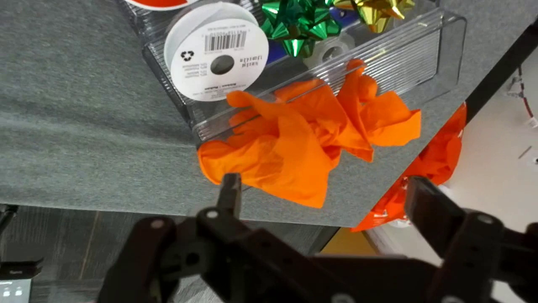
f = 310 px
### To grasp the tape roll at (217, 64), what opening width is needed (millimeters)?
76 mm

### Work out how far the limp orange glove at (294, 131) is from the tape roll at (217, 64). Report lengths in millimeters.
79 mm

